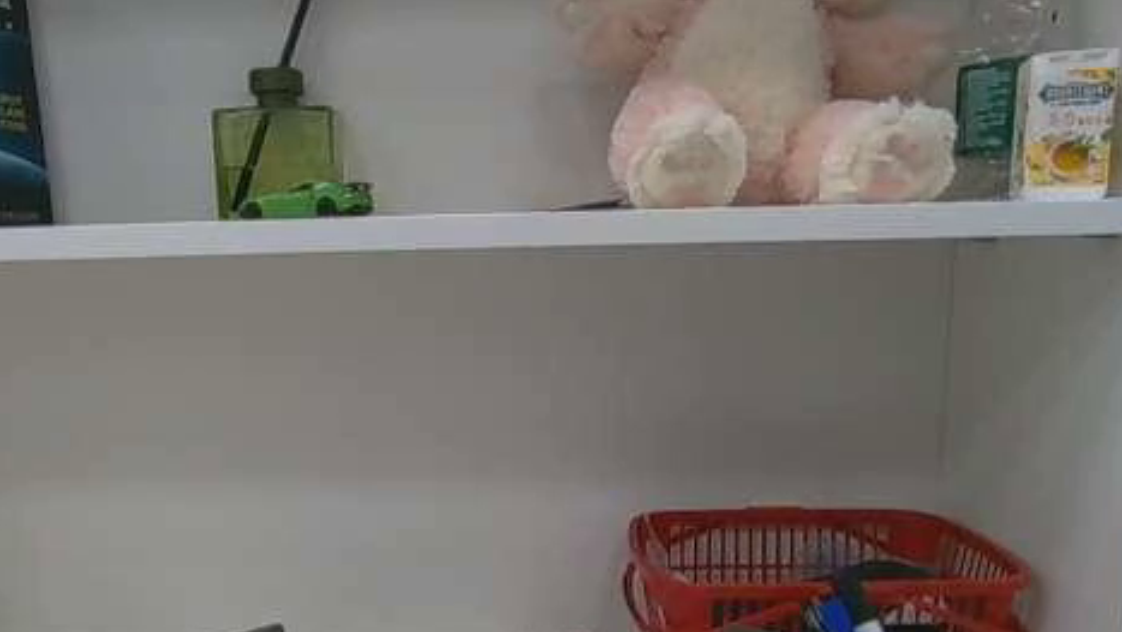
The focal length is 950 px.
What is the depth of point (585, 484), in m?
0.771
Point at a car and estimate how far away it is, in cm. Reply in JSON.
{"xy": [318, 198], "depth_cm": 51.4}
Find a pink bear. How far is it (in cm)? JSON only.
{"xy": [760, 46], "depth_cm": 58.9}
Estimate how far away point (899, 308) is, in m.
0.735
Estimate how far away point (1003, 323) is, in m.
0.656
